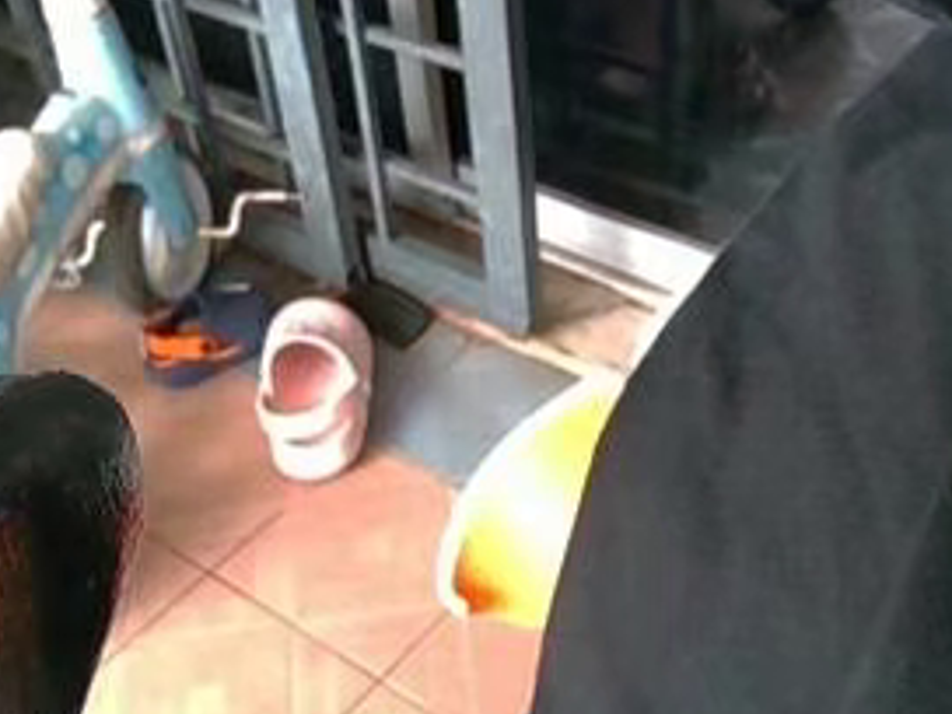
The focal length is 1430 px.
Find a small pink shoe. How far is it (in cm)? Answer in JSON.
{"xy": [302, 379], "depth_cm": 119.2}
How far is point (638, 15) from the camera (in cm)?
113.3
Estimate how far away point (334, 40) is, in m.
1.17
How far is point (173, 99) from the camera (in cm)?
129.0
